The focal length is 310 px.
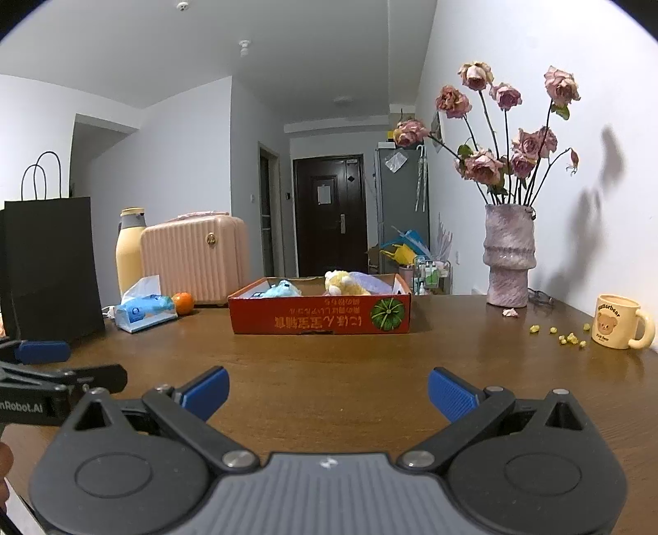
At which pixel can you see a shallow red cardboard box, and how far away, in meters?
[321, 319], 0.533 meters

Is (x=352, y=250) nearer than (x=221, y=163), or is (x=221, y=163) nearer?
(x=221, y=163)

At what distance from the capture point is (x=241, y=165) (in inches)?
120.63

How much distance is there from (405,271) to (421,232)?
0.62 m

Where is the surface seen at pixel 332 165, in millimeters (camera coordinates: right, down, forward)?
(47, -2202, 4791)

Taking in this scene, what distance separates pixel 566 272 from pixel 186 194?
3335 millimetres

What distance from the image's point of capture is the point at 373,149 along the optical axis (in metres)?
4.60

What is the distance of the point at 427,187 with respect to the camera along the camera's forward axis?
118.00 inches

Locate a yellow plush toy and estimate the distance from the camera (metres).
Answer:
[344, 283], 0.554 metres

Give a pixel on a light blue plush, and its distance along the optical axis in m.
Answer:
(282, 289), 0.535 m

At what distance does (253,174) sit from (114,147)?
2.04 metres

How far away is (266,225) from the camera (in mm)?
4099

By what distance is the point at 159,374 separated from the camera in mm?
389

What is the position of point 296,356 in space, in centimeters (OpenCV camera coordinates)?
(-5.0, 8.8, 45.0)

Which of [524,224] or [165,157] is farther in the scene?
[165,157]

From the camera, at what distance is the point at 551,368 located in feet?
1.10

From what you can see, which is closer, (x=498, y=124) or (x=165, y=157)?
(x=498, y=124)

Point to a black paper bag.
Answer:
[54, 268]

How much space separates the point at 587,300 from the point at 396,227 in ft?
8.89

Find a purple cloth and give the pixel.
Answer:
[370,282]

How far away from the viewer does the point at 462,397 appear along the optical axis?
10.1cm

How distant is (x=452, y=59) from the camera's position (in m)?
1.38
